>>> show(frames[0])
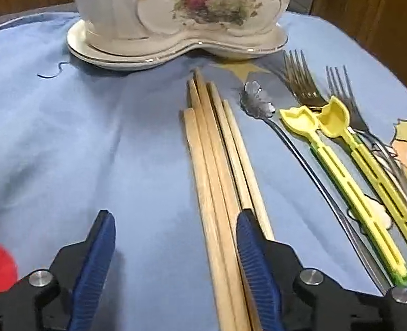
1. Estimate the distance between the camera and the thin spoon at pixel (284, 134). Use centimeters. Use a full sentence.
The thin spoon at pixel (284, 134) appears at a camera distance of 19 centimetres.
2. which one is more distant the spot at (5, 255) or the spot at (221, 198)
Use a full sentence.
When the spot at (5, 255) and the spot at (221, 198) are compared by camera distance, the farther is the spot at (221, 198).
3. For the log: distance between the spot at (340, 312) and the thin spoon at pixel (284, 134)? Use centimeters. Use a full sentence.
Going straight from the spot at (340, 312) to the thin spoon at pixel (284, 134) covers 14 centimetres.
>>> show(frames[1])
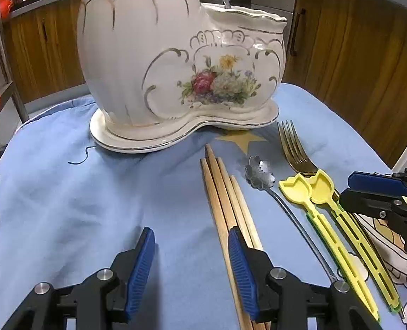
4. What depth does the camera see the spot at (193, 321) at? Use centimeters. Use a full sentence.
The distance between the lens and the spot at (193, 321) is 9 centimetres.
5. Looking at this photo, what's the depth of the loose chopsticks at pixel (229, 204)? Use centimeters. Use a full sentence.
The image puts the loose chopsticks at pixel (229, 204) at a depth of 15 centimetres.
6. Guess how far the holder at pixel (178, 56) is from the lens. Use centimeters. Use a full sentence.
The range from the camera to the holder at pixel (178, 56) is 12 centimetres.
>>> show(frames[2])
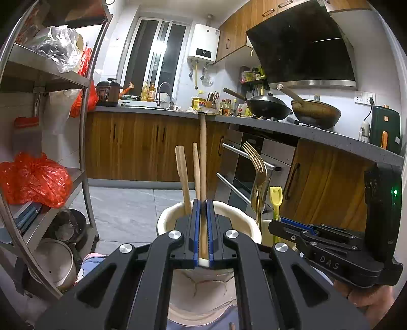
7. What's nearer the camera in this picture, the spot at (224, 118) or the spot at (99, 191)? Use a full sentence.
Of the spot at (224, 118) and the spot at (99, 191), the one in front from the camera's view is the spot at (224, 118).
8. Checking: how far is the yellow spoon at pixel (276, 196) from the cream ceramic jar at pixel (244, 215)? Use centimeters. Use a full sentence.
The Euclidean distance from the yellow spoon at pixel (276, 196) to the cream ceramic jar at pixel (244, 215) measures 7 centimetres.
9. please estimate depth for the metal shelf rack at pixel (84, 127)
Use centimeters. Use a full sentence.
Seen from the camera, the metal shelf rack at pixel (84, 127) lies at a depth of 56 centimetres.
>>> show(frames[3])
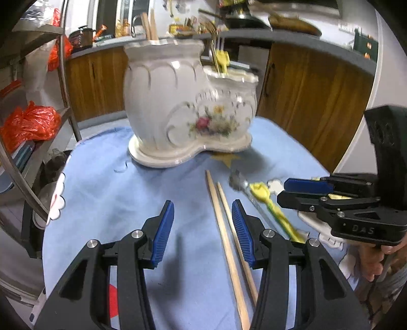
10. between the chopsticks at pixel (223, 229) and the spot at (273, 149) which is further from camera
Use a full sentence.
Comparing the spot at (273, 149) and the chopsticks at pixel (223, 229), the more distant object is the spot at (273, 149).
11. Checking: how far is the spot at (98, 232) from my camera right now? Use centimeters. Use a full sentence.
The camera sees the spot at (98, 232) at a depth of 12 centimetres.
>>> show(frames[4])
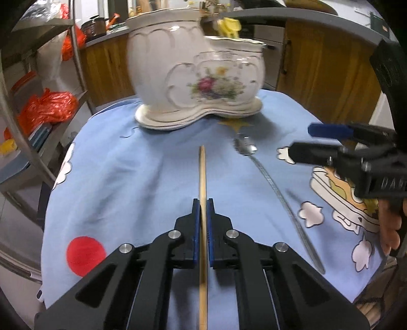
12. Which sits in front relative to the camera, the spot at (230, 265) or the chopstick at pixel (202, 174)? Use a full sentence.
Comparing the spot at (230, 265) with the chopstick at pixel (202, 174), the nearer to the camera is the spot at (230, 265).
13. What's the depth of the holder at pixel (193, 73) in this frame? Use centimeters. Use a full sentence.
The camera is separated from the holder at pixel (193, 73) by 14 centimetres.
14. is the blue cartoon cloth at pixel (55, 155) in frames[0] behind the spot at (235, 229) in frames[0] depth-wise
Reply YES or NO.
YES
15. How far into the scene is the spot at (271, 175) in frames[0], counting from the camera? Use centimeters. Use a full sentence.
The camera sees the spot at (271, 175) in frames[0] at a depth of 17 centimetres.
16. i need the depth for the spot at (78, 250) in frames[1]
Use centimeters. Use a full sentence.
The range from the camera to the spot at (78, 250) in frames[1] is 11 centimetres.
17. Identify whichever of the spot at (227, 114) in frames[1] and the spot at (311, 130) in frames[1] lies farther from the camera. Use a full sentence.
Of the spot at (227, 114) in frames[1] and the spot at (311, 130) in frames[1], the camera is farther from the spot at (311, 130) in frames[1].
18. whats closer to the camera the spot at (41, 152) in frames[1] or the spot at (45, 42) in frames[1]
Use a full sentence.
For the spot at (41, 152) in frames[1] versus the spot at (45, 42) in frames[1], closer to the camera is the spot at (41, 152) in frames[1].
